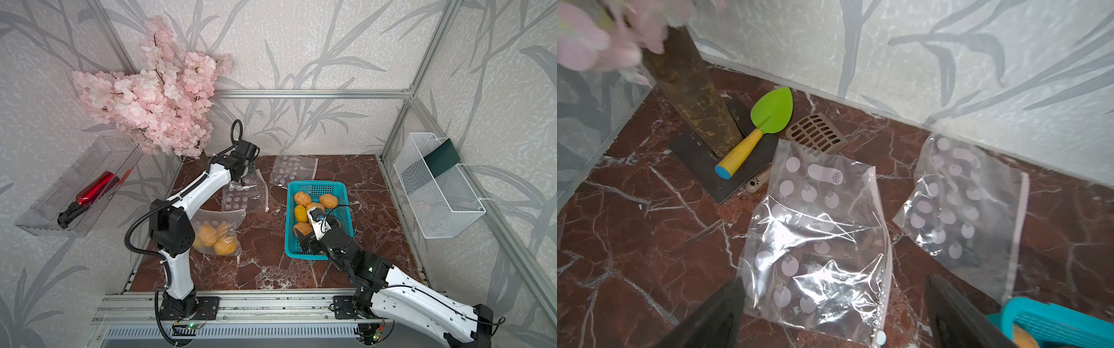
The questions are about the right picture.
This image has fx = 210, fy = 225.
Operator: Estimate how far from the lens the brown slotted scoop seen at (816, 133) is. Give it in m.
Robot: about 0.38 m
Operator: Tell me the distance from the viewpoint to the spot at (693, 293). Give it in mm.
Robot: about 286 mm
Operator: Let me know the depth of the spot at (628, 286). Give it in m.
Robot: about 0.28 m
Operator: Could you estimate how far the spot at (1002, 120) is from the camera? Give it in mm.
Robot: about 411 mm
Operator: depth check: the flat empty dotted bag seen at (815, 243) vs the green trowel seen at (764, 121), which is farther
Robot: the green trowel
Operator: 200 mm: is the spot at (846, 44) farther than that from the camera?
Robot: yes
